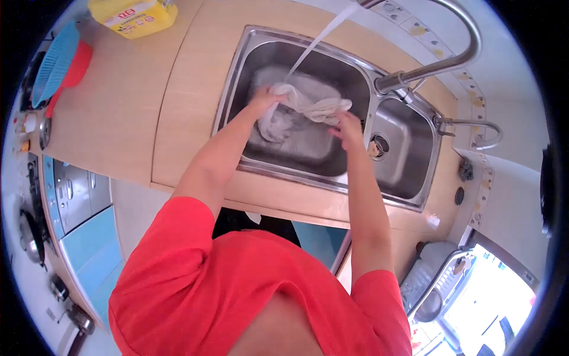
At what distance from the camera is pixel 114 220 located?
3.693ft

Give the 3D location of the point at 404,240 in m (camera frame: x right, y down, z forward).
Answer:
(0.479, 0.193, 0.546)

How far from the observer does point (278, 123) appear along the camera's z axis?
53.2cm

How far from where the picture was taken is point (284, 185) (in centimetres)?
43.4

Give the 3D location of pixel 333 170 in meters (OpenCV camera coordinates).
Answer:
(0.186, -0.061, 0.582)

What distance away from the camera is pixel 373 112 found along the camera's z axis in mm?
414

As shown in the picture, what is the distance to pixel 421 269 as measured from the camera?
45.1 centimetres

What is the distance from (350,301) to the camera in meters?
0.211

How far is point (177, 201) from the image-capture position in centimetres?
21.5

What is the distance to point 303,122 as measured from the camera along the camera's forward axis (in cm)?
55.9

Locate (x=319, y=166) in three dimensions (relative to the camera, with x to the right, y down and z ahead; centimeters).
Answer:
(13.6, -7.4, 58.2)

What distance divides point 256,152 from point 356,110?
0.365m

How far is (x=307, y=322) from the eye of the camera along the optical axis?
16.5 centimetres
